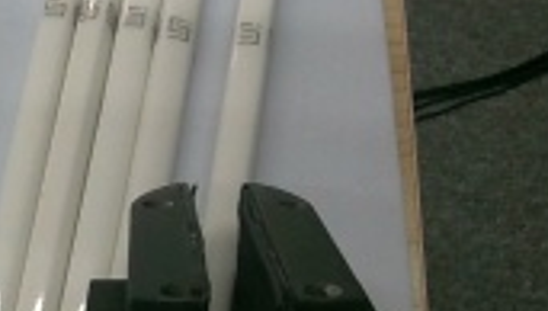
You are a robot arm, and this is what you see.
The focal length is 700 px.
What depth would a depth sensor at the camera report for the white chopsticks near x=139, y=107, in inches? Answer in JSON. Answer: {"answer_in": 5.0}
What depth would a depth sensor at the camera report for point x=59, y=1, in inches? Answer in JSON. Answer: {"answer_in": 5.3}
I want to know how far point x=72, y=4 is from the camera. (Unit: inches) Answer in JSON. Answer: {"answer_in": 5.4}
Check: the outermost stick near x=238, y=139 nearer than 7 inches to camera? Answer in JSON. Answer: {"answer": true}
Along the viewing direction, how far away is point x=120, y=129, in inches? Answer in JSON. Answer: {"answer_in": 4.8}
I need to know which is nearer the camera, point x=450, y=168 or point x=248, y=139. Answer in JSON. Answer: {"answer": "point x=248, y=139"}
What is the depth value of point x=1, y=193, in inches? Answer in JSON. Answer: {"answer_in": 4.6}
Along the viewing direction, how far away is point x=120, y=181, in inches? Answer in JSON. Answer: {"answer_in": 4.7}
